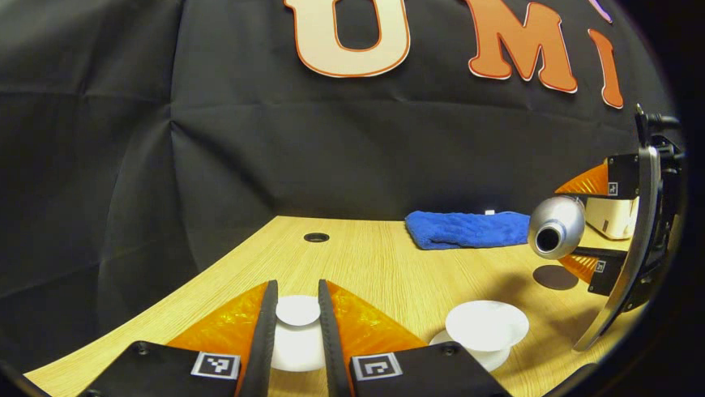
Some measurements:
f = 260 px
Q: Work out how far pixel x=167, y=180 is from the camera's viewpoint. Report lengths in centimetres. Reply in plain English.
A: Along the camera's viewing axis, pixel x=167, y=180 is 53.3 cm out.
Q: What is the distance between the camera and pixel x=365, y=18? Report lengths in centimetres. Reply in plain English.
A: From the lens, pixel x=365, y=18 is about 49.3 cm away.
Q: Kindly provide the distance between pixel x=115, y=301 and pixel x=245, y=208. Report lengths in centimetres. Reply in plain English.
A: The estimated distance from pixel x=245, y=208 to pixel x=115, y=301 is 45.5 cm.
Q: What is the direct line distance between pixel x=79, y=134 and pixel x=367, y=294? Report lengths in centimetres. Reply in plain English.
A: The distance from pixel x=79, y=134 to pixel x=367, y=294 is 58.2 cm.
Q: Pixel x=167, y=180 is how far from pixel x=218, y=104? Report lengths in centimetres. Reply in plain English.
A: The vector from pixel x=218, y=104 to pixel x=167, y=180 has a length of 26.4 cm.
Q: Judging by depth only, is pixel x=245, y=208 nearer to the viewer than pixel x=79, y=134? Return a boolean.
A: False
